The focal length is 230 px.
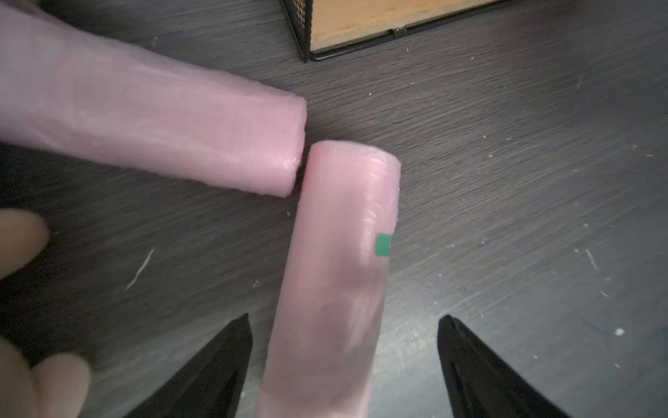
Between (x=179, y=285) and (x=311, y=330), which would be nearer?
(x=311, y=330)

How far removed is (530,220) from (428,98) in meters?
0.11

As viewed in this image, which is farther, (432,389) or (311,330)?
(432,389)

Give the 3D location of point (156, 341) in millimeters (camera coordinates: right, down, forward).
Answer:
(-95, 68, 121)

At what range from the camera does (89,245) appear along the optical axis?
0.12 m

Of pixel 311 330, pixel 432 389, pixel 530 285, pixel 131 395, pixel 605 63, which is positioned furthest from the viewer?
pixel 605 63

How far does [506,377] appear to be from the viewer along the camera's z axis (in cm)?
6.2

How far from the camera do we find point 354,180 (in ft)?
0.34

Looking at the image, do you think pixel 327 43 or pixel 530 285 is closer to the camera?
pixel 327 43

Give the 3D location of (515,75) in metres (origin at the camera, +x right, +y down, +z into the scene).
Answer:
(0.136, -0.091, 0.180)

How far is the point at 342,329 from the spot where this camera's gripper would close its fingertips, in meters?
0.002

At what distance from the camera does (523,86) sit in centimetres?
18.0

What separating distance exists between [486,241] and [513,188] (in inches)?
1.69

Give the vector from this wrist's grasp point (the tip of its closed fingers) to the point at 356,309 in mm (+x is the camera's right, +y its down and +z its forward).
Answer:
(7, -8, 3)

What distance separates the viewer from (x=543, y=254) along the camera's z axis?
172 mm

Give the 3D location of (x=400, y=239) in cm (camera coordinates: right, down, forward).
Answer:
(4.0, 2.3, 15.1)

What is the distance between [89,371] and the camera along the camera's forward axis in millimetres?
115

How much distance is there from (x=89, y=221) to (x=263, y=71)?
11.9 cm

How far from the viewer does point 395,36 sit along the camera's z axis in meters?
0.16

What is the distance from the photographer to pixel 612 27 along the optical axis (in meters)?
0.20

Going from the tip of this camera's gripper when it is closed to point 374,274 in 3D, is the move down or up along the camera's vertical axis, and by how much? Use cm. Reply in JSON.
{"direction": "up", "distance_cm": 2.0}

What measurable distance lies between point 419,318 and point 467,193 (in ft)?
0.28

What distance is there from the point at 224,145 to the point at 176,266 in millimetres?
72

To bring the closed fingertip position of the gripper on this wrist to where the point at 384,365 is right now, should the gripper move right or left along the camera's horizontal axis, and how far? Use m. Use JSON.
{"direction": "right", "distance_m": 0.027}

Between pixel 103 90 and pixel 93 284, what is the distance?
0.09 m

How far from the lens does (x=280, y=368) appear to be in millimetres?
94

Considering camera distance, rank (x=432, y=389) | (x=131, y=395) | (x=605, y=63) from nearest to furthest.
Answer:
(x=131, y=395)
(x=432, y=389)
(x=605, y=63)
